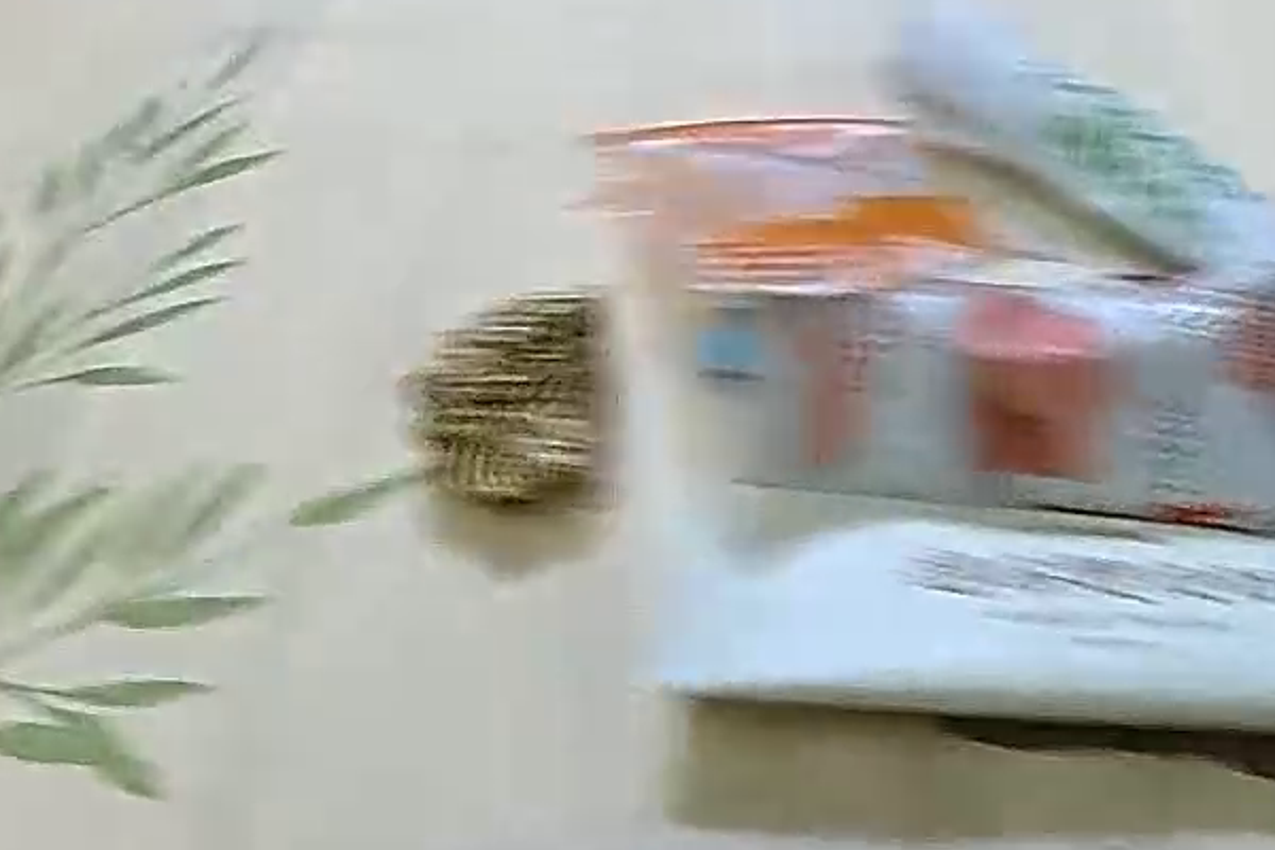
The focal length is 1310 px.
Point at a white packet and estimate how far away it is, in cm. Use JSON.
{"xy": [1074, 625], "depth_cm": 13.3}
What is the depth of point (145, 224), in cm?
20.5
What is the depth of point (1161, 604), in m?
0.134
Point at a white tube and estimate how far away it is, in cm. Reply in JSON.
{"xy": [1074, 147], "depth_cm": 18.5}
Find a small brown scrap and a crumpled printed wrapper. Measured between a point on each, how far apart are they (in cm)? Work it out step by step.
Small brown scrap: at (504, 426), depth ≈ 15.5 cm
Crumpled printed wrapper: at (1010, 394), depth ≈ 14.3 cm
Gap in the image plane ≈ 6.0 cm
Depth gap = 15.5 − 14.3 = 1.2 cm
Total distance = √(gap in the image plane² + depth gap²) = √(6.0² + 1.2²) = 6.1 cm
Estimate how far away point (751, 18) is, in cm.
23.4
